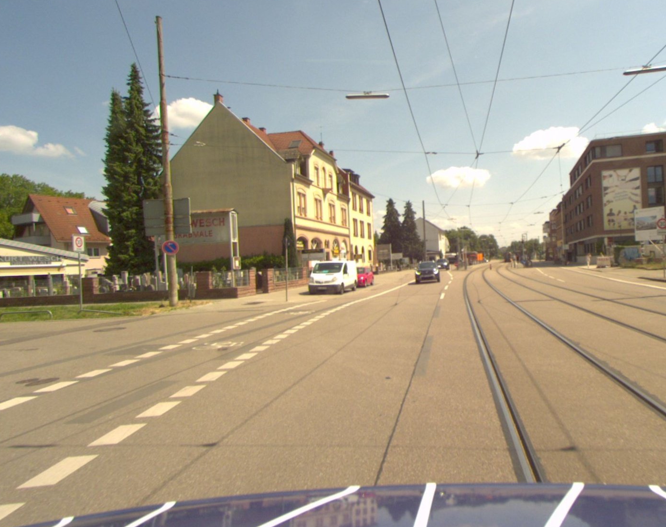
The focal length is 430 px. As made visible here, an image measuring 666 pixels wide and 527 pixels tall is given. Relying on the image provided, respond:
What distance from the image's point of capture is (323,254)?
38251 mm

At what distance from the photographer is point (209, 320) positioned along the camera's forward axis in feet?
50.8

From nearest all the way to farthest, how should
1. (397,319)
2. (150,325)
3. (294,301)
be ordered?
(397,319) < (150,325) < (294,301)

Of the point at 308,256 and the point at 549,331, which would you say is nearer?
the point at 549,331

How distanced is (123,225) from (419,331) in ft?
119

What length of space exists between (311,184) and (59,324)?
90.8ft

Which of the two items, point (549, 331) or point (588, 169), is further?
point (588, 169)

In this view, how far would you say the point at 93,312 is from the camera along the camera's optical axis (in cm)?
2038

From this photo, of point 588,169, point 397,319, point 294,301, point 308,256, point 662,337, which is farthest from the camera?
point 588,169

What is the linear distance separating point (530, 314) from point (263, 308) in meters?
10.9

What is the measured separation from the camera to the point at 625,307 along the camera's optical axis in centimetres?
1140

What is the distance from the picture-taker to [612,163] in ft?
174

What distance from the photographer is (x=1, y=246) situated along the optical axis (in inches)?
1234

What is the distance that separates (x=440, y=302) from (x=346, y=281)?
971cm

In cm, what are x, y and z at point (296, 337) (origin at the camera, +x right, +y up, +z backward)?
(-71, -172, -1059)

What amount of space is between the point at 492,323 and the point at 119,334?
996 centimetres

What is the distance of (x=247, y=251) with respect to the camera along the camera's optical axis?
4020 cm

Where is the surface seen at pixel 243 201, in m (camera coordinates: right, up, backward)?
(-7.11, 5.31, -40.24)

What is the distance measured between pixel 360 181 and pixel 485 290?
1619 inches

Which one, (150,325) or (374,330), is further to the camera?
(150,325)

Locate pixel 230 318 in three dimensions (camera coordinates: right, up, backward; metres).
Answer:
(-3.16, -1.84, -15.63)

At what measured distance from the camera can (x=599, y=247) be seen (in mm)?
53051

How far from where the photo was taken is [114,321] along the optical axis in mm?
17415
